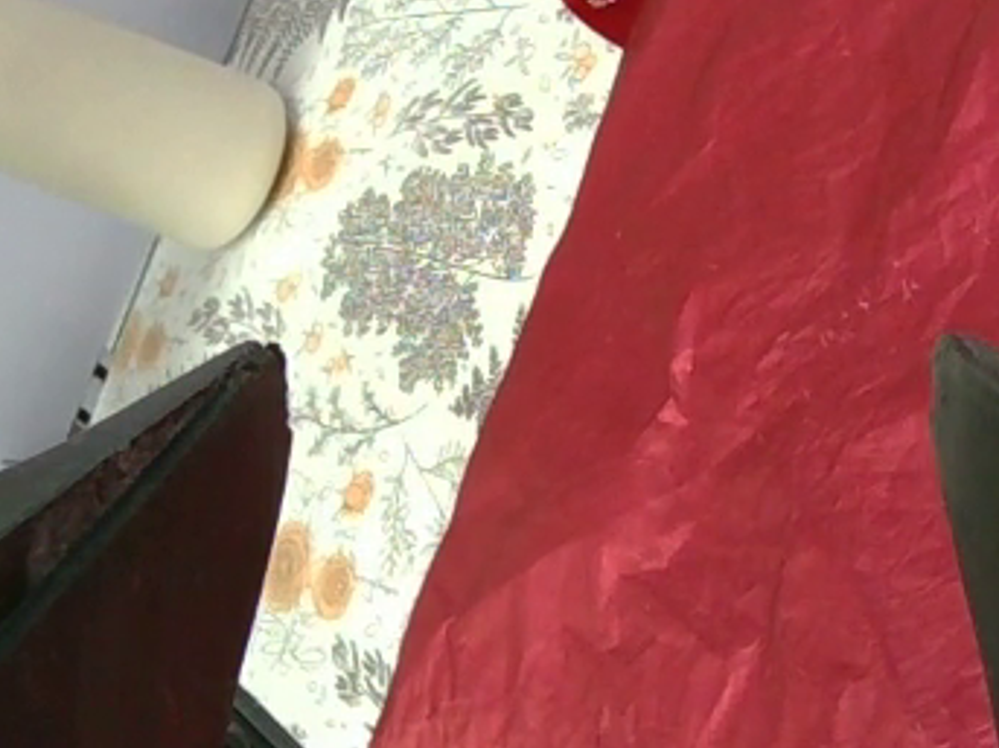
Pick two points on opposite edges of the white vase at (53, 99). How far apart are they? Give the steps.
True span ≈ 8.3 cm
Endpoints: (23, 176), (86, 16)
Span in pixels = √((86 − 23)² + (176 − 16)²) = 172 px
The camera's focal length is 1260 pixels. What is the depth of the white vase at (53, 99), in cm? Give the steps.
Depth = focal length × true span ÷ span in pixels = 1260 × 8.3 ÷ 172 = 60.8 cm
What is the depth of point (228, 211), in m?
0.66
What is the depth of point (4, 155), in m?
0.60
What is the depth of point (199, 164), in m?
0.64
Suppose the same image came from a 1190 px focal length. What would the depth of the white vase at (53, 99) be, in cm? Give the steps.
Depth = focal length × true span ÷ span in pixels = 1190 × 8.3 ÷ 172 = 57.4 cm
